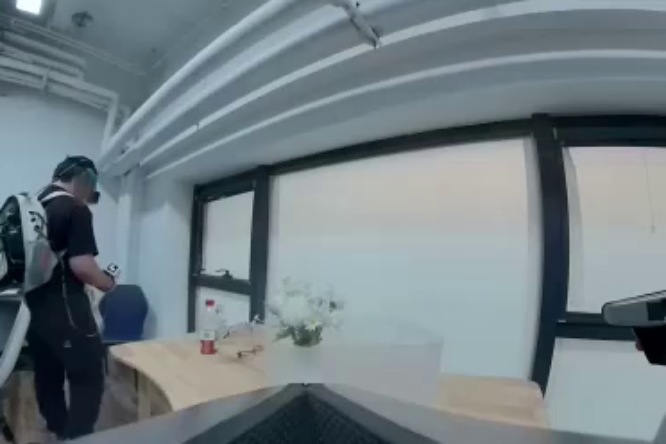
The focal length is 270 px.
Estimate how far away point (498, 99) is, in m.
0.826
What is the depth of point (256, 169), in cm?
184.4
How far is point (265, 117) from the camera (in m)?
1.485
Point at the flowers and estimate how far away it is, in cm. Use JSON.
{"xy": [305, 310], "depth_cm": 49.6}
